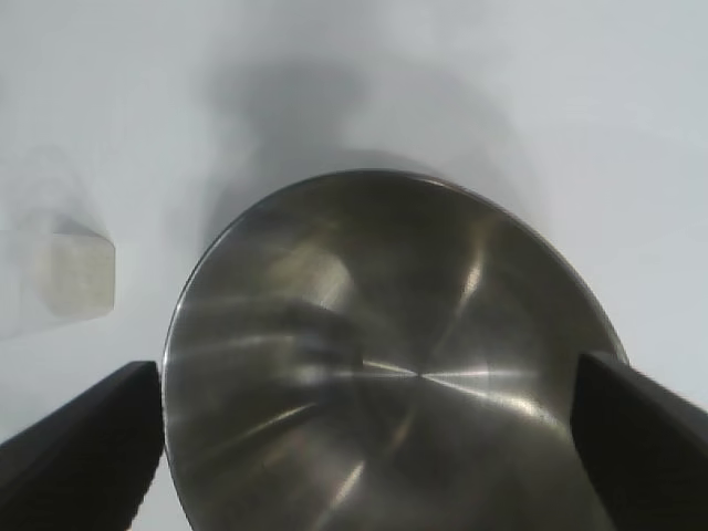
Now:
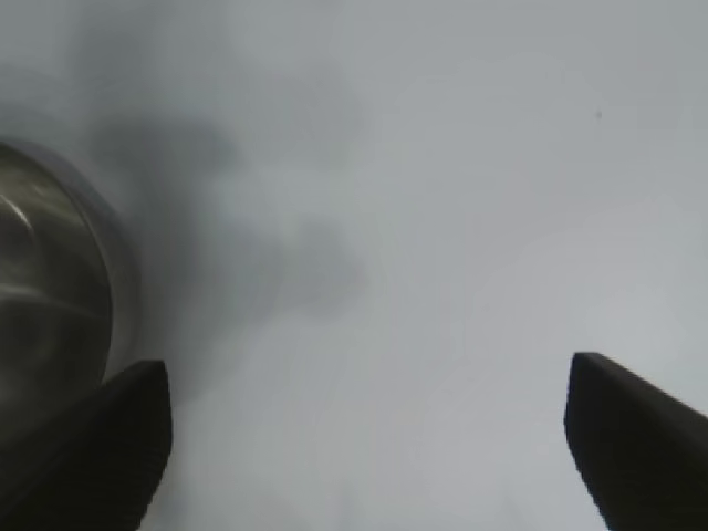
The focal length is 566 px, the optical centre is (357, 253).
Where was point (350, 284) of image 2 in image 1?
out of view
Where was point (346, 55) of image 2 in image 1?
out of view
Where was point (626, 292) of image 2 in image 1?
out of view
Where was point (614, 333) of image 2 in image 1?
out of view
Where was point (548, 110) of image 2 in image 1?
out of view
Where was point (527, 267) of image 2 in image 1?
out of view
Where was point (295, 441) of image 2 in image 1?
out of view
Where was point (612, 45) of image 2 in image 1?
out of view
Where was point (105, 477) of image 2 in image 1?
on the gripper
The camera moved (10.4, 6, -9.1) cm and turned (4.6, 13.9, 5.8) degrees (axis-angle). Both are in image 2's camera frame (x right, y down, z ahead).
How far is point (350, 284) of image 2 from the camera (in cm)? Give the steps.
Match in image 1: out of view, so can't triangulate
Depth ~ 36.9 cm
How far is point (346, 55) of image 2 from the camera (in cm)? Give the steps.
Match in image 1: out of view, so can't triangulate
Depth ~ 38.3 cm
